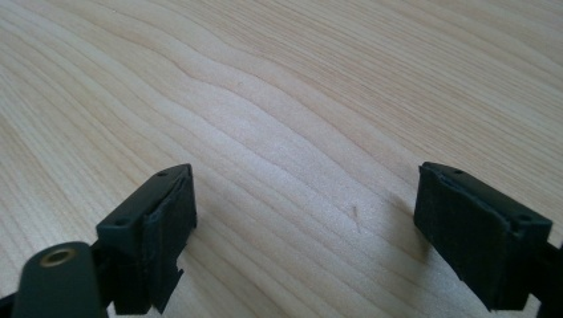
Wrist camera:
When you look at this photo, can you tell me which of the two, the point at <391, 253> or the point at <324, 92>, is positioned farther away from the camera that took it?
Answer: point at <324, 92>
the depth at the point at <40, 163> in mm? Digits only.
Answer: 112
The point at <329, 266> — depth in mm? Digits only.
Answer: 95
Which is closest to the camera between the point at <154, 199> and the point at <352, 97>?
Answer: point at <154, 199>
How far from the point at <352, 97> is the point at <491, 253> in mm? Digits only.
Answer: 84
